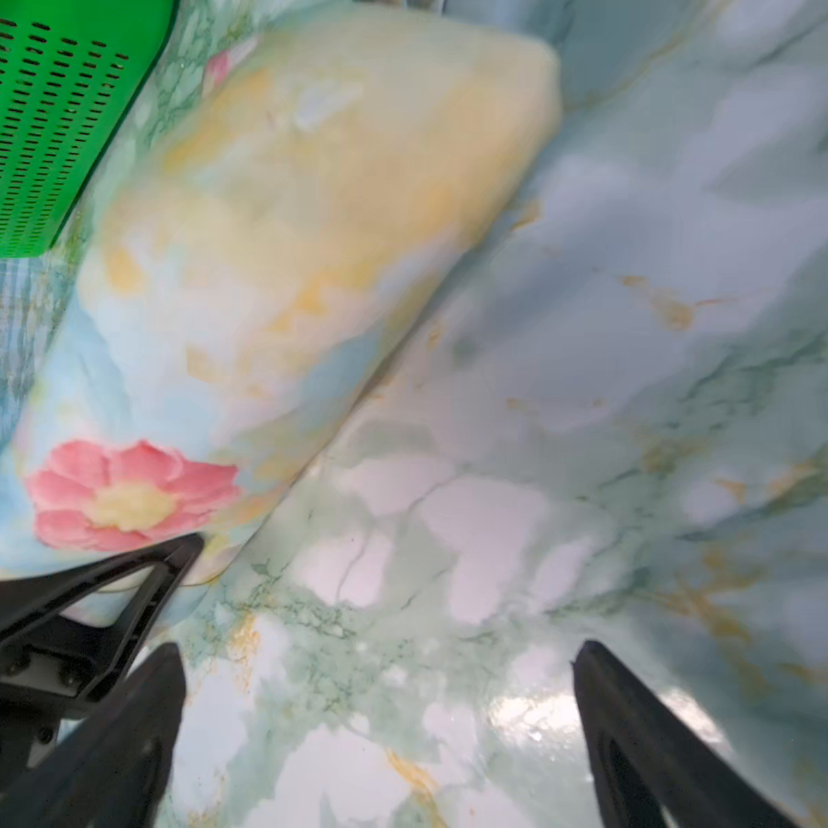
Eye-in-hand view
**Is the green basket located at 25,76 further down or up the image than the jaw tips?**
up

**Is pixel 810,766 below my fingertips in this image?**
yes

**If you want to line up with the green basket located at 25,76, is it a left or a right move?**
left

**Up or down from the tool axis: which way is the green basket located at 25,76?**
up

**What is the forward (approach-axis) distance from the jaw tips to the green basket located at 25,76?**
215 mm

